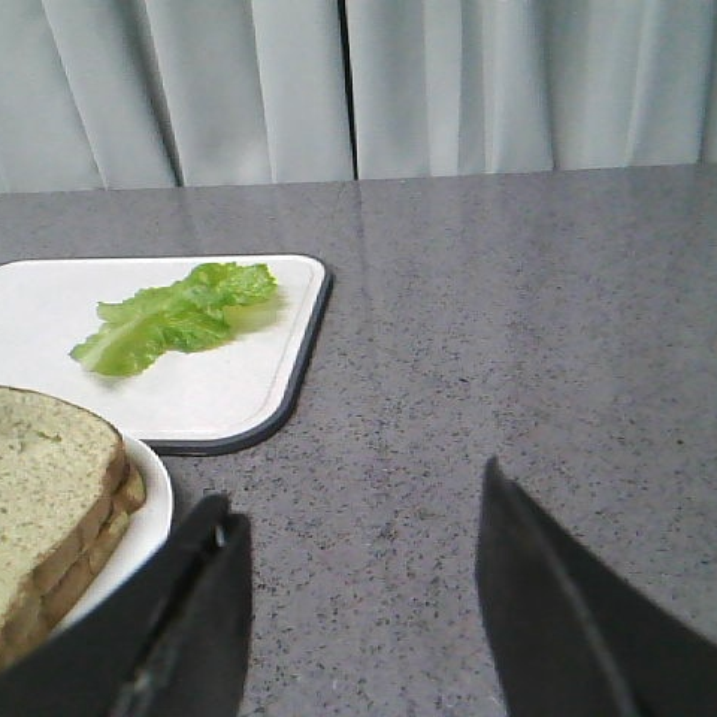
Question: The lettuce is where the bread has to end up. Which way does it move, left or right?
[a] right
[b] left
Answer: a

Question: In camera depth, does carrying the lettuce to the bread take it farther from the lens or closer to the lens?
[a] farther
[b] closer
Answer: b

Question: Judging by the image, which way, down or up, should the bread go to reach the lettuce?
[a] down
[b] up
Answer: b

